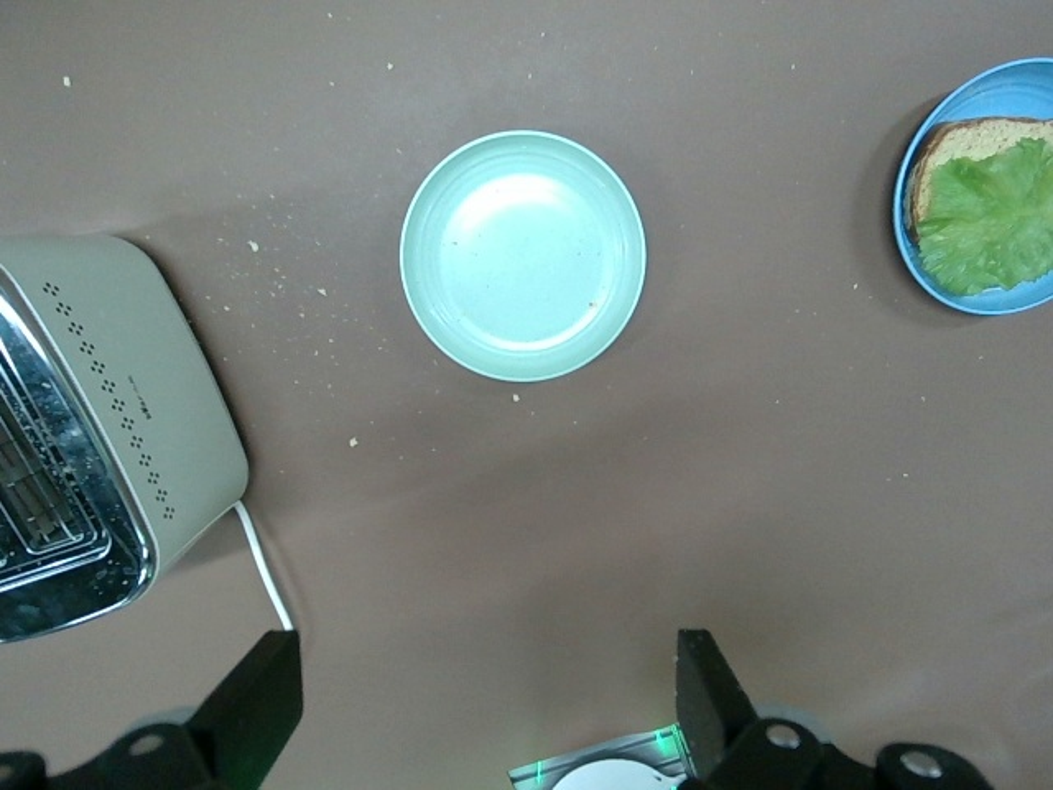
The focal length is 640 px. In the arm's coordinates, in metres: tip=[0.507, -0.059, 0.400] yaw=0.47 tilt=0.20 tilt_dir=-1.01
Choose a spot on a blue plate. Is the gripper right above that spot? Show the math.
Blue plate: at (524, 250)
Where the gripper would land: (510, 342)
Offset right in the image ≈ 0.013 m
Offset up in the image ≈ 0.076 m
Image right, in the arm's axes = (cos(yaw), sin(yaw)) = (cos(0.47), sin(0.47)) = (0.892, 0.453)
Image up, in the arm's axes = (-sin(yaw), cos(yaw)) = (-0.453, 0.892)
Move = offset right · image right + offset up · image up = 0.013 · (0.892, 0.453) + 0.076 · (-0.453, 0.892) = (-0.023, 0.074) m
New position = tip + move = (0.507, -0.059) + (-0.023, 0.074) = (0.484, 0.015) m
Distance to move = √((-0.023)² + 0.074²) = 0.077 m
Lined up (within 0.02 m)? 0.077 ≥ 0.02, so no
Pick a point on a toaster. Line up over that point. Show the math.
Toaster: at (122, 456)
Where the gripper would land: (510, 342)
Offset right in the image ≈ -0.242 m
Offset up in the image ≈ -0.035 m
Image right, in the arm's axes = (cos(yaw), sin(yaw)) = (cos(0.47), sin(0.47)) = (0.892, 0.453)
Image up, in the arm's axes = (-sin(yaw), cos(yaw)) = (-0.453, 0.892)
Move = offset right · image right + offset up · image up = -0.242 · (0.892, 0.453) + (-0.035) · (-0.453, 0.892) = (-0.200, -0.141) m
New position = tip + move = (0.507, -0.059) + (-0.200, -0.141) = (0.307, -0.200) m
Distance to move = √((-0.200)² + (-0.141)²) = 0.245 m
Lined up already (within 0.02 m)? 0.245 ≥ 0.02, so no
